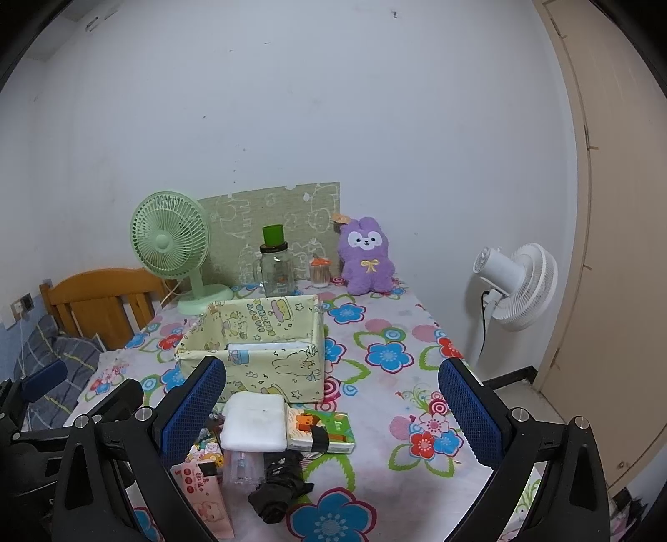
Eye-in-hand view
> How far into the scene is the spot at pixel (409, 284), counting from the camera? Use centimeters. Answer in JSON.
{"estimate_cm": 81.6}
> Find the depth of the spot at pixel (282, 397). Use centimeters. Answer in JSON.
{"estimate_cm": 29.3}
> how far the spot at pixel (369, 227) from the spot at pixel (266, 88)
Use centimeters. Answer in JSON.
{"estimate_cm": 51.7}
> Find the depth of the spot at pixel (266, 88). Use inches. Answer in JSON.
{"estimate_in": 22.0}
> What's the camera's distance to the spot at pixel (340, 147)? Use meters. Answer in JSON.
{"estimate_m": 0.650}
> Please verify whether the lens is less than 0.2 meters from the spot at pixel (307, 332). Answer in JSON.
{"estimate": false}
